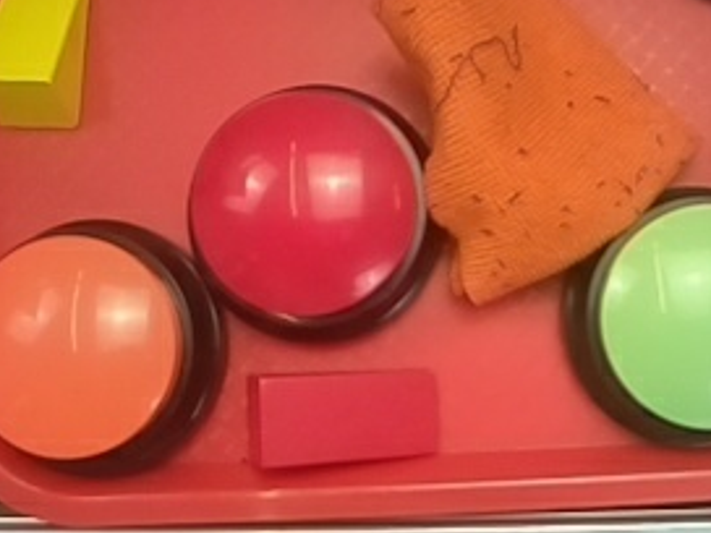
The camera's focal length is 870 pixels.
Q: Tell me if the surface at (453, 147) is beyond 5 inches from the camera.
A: Yes.
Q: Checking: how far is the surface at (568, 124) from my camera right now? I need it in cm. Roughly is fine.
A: 27 centimeters.
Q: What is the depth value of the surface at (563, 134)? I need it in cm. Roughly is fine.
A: 27 centimeters.
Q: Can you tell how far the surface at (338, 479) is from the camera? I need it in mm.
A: 292 millimeters.
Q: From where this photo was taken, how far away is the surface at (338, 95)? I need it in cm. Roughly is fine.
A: 29 centimeters.
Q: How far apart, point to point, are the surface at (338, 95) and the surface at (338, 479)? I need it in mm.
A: 128 millimeters.
